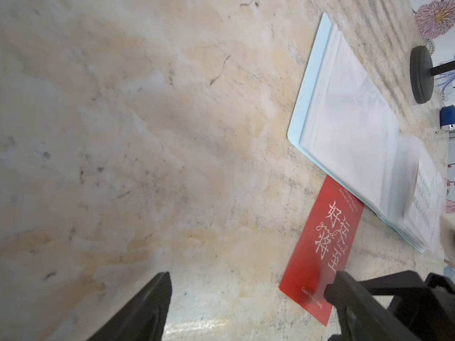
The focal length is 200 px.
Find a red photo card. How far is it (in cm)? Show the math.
Location: (320, 257)
Edges: (302, 306), (347, 190)
Apparent span = √((347 − 302)² + (306 − 190)²) = 124 px
Actual span ≈ 12.6 cm
Depth = focal length × actual span ÷ apparent span = 200 × 12.6 ÷ 124 = 20.3 cm
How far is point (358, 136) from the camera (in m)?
0.251
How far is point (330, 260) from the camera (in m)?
0.210
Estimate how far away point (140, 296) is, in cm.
7.7
